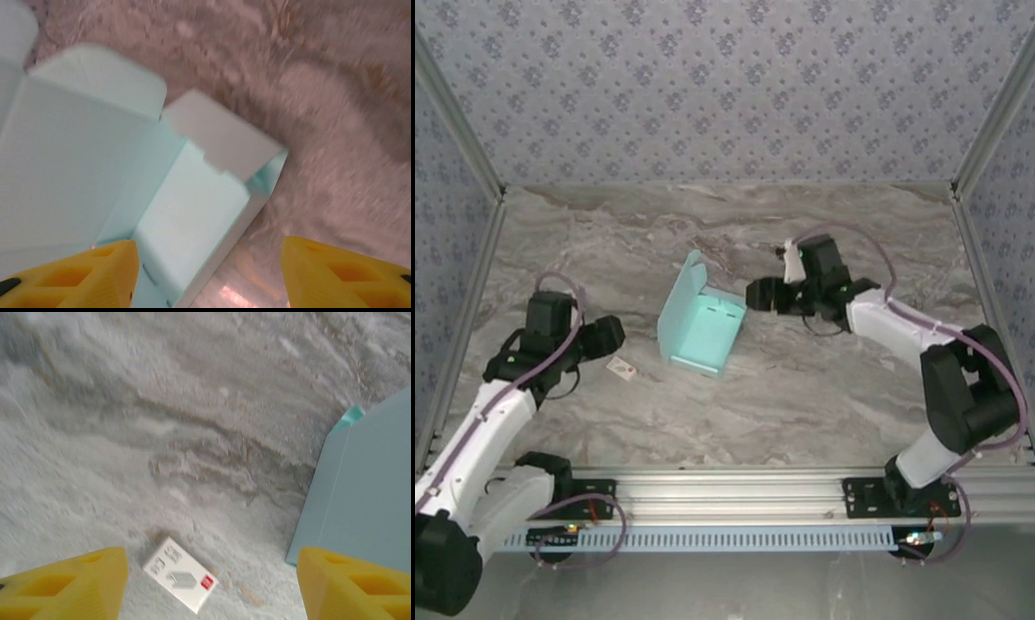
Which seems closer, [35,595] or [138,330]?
[35,595]

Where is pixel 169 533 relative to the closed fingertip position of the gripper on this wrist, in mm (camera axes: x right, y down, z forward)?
(-34, 21, 118)

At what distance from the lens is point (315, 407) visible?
0.296m

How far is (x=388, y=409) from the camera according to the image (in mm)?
198

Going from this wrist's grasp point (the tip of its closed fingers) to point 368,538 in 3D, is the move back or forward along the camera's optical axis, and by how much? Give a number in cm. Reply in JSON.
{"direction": "forward", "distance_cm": 6.7}

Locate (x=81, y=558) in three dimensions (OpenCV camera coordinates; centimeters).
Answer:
(-4.0, 2.9, 8.0)

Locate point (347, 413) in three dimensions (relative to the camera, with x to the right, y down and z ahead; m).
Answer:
(0.162, -0.062, 0.292)

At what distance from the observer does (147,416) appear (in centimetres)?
22.6

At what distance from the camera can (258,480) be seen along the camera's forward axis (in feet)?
0.820

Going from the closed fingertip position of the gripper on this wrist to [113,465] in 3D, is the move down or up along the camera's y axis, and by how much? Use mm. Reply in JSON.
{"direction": "up", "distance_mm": 36}

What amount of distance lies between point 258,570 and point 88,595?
0.629 feet

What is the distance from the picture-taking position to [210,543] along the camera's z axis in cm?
22.1

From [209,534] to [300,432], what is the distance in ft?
0.498

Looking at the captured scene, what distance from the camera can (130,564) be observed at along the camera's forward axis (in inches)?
7.72

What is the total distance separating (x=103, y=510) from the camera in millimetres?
198

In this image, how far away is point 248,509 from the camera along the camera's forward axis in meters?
0.239

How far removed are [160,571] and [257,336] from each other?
0.873 feet

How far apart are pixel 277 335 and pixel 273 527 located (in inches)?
8.83

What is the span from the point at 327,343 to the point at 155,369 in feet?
0.769

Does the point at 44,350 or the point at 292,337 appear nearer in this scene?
the point at 44,350

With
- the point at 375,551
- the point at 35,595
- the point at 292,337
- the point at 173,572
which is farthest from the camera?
the point at 292,337

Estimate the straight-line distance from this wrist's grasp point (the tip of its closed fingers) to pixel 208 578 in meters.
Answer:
0.119

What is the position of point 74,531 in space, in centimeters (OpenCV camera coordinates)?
(-10.1, 4.9, 18.8)

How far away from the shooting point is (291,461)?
0.268 metres

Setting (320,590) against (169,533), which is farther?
(169,533)

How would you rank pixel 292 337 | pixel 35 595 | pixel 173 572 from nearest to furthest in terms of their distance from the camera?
pixel 35 595
pixel 173 572
pixel 292 337

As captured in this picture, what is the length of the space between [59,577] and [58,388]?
185 mm
